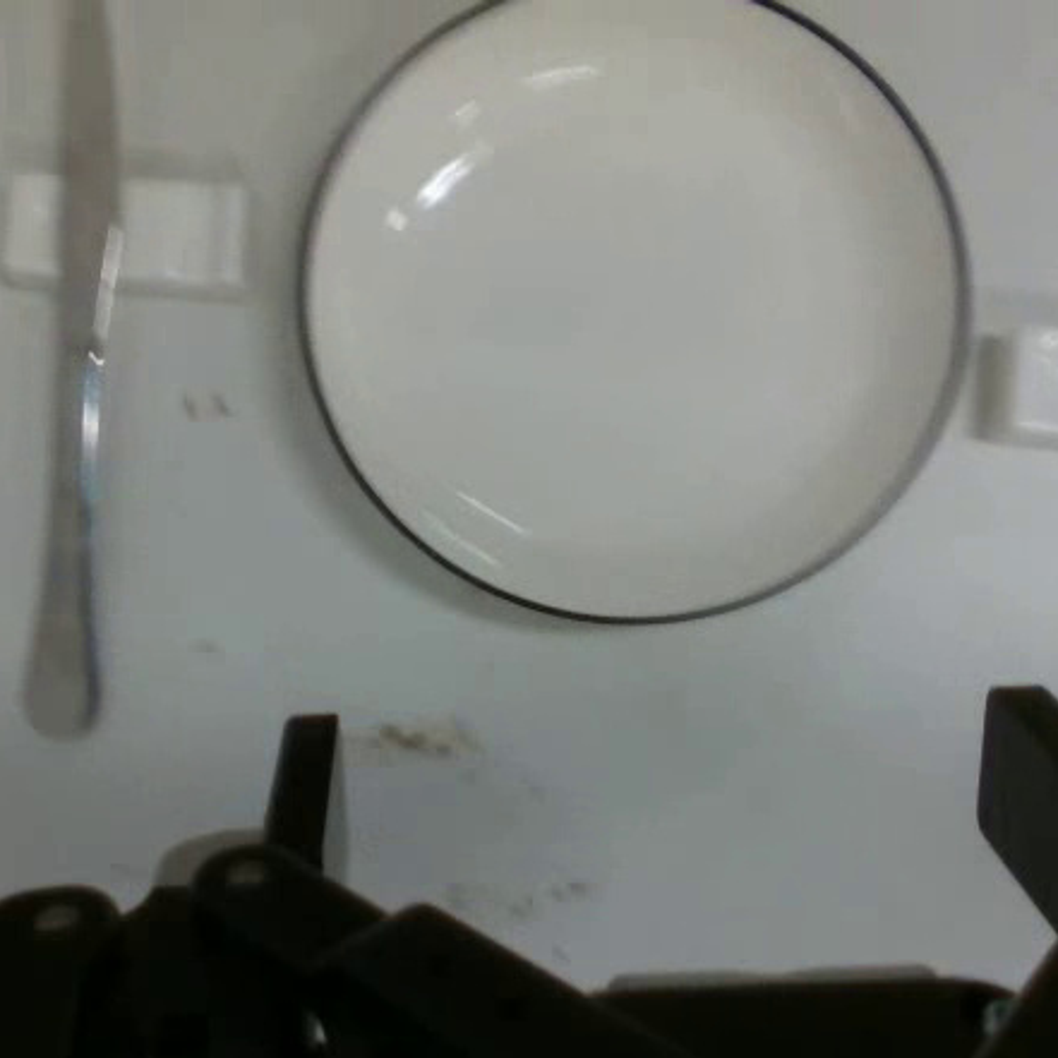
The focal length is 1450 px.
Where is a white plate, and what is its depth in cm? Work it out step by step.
Pixel: (634, 293)
Edge pixels: (303, 309), (965, 309)
Size in the image = 965 - 303 = 662 px
Real size ≈ 18.6 cm
Distance from the camera = focal length × real size / size in the image = 1450 × 18.6 / 662 = 40.7 cm
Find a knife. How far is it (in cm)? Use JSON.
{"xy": [63, 689], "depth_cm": 43.7}
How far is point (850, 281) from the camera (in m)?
0.420
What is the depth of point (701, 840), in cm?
42.0
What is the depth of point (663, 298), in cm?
42.5
